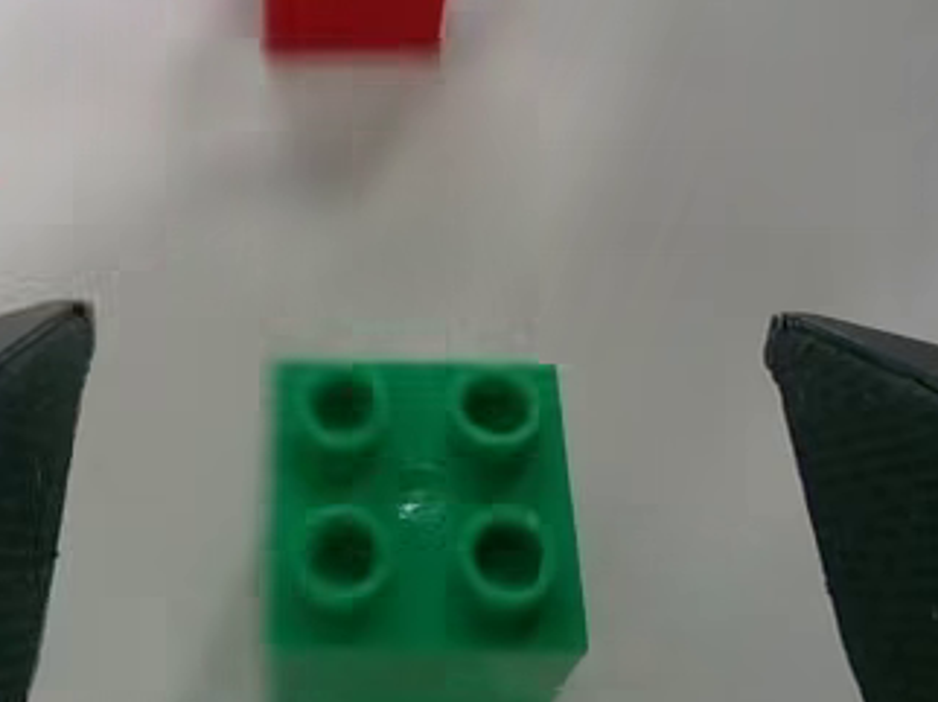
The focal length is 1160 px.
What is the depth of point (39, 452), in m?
0.086
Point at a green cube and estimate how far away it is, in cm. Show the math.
Location: (423, 546)
Edges: (266, 547), (578, 551)
Span in pixels = sqrt((578 - 266)**2 + (551 - 547)**2) = 312 px
Physical span ~ 3.3 cm
Depth = focal length * physical span / span in pixels = 1160 * 3.3 / 312 = 12.3 cm
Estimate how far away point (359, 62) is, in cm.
21.0
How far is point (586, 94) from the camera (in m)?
0.205
